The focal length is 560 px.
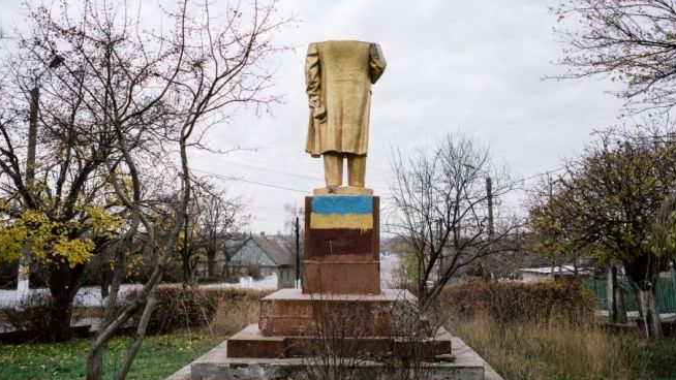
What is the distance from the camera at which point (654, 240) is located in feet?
22.5

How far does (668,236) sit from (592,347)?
244 centimetres

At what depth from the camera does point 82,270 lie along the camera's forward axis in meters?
14.4

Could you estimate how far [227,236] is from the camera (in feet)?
98.1

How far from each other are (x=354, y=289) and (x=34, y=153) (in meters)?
8.99

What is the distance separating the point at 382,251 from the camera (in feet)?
110

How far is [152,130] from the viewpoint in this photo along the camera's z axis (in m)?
5.98

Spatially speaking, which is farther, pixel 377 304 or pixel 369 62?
pixel 369 62

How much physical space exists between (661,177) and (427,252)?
6.84 meters

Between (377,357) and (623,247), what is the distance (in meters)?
8.09

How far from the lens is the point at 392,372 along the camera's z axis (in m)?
6.51

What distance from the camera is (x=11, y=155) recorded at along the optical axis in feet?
39.0

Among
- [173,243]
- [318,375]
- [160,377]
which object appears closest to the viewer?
[173,243]

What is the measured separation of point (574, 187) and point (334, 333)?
10.1m

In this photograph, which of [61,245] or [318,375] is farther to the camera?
[61,245]

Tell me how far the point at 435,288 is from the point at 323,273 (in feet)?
15.8

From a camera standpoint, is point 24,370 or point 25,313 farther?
point 25,313

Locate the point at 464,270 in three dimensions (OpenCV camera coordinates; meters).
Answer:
(5.78, 3.65, 25.74)

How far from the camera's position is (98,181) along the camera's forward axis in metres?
13.7

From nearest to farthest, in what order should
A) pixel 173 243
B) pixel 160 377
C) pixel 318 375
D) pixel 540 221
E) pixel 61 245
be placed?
1. pixel 173 243
2. pixel 318 375
3. pixel 160 377
4. pixel 61 245
5. pixel 540 221

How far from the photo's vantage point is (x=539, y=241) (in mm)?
15712

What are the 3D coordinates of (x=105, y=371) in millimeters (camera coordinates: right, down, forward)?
(-3522, 2753, 8565)

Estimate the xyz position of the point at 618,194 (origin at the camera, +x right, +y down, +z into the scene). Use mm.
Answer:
(6164, 101, 12390)
